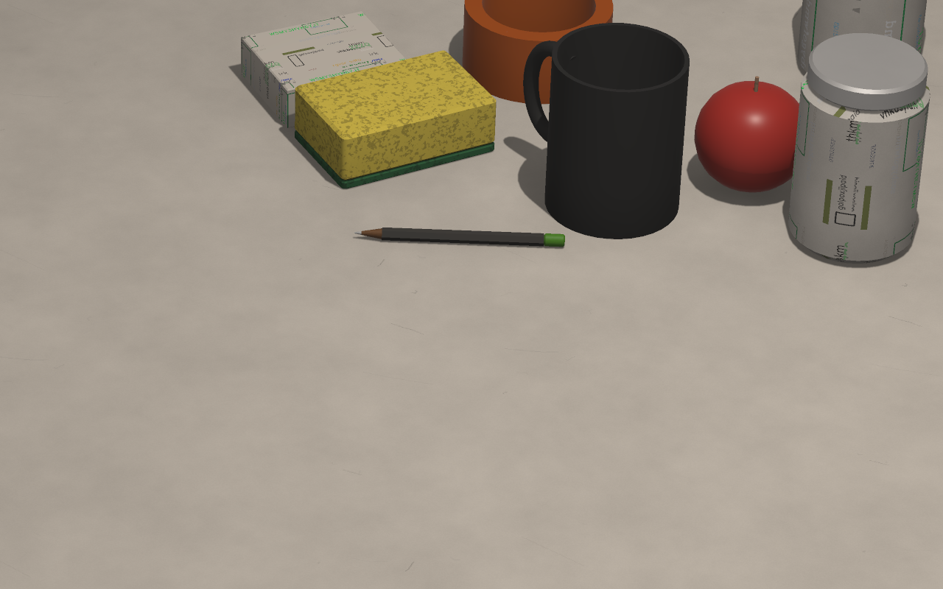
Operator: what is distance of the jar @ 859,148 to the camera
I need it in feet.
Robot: 7.3
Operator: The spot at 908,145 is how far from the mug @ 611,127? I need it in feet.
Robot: 0.6
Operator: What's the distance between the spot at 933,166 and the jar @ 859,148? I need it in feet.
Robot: 0.5
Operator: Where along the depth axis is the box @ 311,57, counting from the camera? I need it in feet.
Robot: 7.9
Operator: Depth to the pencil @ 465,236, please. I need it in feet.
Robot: 7.5
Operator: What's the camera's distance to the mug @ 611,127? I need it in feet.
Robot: 7.4
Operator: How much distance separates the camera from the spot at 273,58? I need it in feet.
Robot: 7.9
